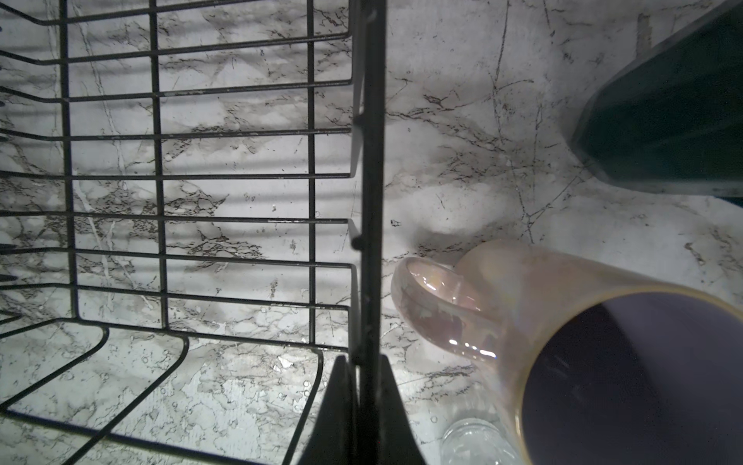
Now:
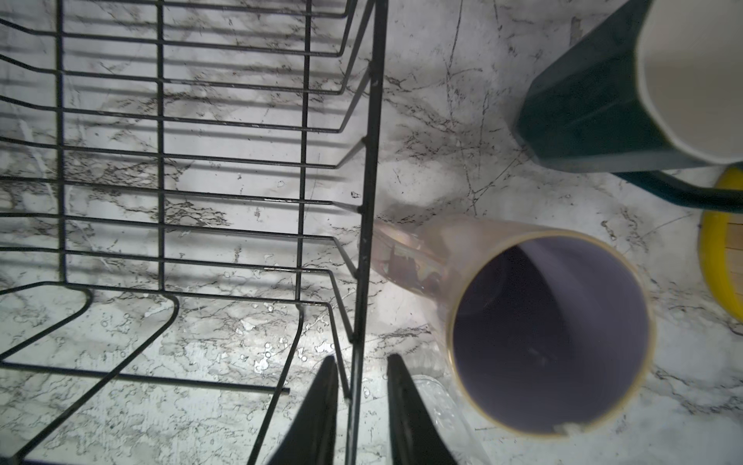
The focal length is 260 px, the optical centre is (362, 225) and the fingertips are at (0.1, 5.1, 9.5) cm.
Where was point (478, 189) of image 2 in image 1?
[533, 211]
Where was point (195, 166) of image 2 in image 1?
[230, 199]
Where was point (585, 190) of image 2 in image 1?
[663, 209]
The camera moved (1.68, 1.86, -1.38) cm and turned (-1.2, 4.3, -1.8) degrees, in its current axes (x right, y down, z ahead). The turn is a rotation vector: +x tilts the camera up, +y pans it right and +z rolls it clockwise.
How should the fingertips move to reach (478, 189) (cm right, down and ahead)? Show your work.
In image 1: (533, 211)
Lens distortion: small
Without the rotation = (533, 211) rotated by (1.2, -4.3, 1.8) degrees = (507, 211)
Parallax in x = 507 - 478 = 29 px
Pixels from centre = 507 - 362 = 145 px
Depth = (focal length * move right - pixels from centre * move ahead) / parallax = (260 * 1.68 - 145 * (-1.38)) / 29 = (436.8 - (-200.1)) / 29 = 636.9 / 29 = 22.0 cm
Right of the camera ~ 9.9 cm
Down from the camera ~ -2.9 cm
From the fingertips = (right, down, depth) - fingertips = (9.9, -2.9, 22.0) - (0.1, 5.1, 9.5) = (9.8, -8.0, 12.5) cm
Between the fingers? no
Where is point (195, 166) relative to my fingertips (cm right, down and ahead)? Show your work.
In image 1: (230, 199)
Lens distortion: small, but non-square pixels can throw off triangulation
Depth ~ 21.9 cm
Right of the camera ~ -14.0 cm
Down from the camera ~ -4.6 cm
From the fingertips = (right, down, depth) - fingertips = (-14.0, -4.6, 21.9) - (0.1, 5.1, 9.5) = (-14.1, -9.7, 12.4) cm
Between the fingers? no
